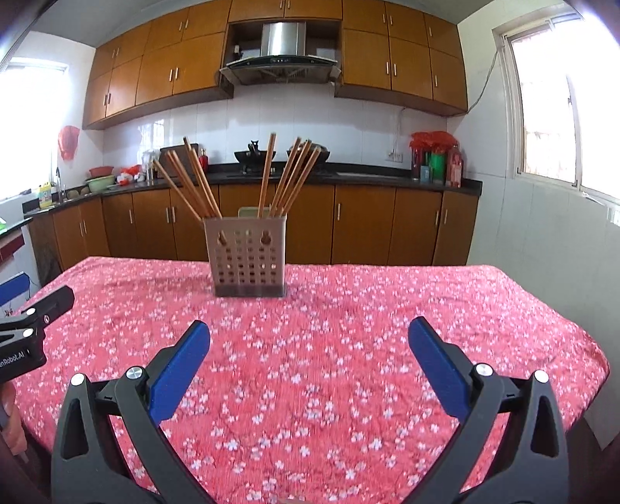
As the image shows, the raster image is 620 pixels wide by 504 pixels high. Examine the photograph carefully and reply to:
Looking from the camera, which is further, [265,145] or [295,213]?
[265,145]

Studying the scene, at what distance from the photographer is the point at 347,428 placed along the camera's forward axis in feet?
0.588

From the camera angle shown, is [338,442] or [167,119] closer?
[338,442]

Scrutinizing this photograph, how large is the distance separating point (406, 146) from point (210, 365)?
7.278 ft

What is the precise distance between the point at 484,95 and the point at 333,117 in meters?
1.323

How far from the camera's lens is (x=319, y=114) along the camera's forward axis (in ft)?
5.884

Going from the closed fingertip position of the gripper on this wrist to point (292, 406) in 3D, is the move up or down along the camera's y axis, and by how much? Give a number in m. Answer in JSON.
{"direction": "down", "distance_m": 0.119}

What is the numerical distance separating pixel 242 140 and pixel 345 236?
1.205m

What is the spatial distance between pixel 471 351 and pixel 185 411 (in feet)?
1.195

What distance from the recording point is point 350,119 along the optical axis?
5.952 ft

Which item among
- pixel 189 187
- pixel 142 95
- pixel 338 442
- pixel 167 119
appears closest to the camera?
pixel 338 442

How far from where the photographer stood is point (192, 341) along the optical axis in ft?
0.295

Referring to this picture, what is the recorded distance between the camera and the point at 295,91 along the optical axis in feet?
5.619

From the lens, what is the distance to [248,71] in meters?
1.364

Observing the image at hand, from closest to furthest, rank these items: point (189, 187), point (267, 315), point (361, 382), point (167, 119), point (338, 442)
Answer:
1. point (338, 442)
2. point (361, 382)
3. point (189, 187)
4. point (267, 315)
5. point (167, 119)

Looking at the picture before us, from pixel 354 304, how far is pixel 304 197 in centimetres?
117.8

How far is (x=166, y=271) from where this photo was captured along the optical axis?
459 millimetres

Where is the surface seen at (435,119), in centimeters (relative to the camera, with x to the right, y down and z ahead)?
(120.4, -126.7, 179.9)

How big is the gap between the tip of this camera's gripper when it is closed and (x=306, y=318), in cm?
23.2

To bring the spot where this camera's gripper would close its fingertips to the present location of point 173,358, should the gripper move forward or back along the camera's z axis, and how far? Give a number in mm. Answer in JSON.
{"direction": "back", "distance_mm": 56}

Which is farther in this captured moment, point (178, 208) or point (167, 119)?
point (167, 119)

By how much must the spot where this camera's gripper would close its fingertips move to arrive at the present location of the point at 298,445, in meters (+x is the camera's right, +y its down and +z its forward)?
(-0.011, 0.137, 0.033)

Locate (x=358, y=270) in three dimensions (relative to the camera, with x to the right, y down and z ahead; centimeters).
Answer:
(10.7, 4.0, 51.9)

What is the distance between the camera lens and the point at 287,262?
1634 millimetres

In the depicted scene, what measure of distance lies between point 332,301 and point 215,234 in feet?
0.727

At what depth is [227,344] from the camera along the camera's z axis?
282mm

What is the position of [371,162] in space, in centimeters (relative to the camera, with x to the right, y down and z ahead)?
(54.3, -78.0, 194.5)
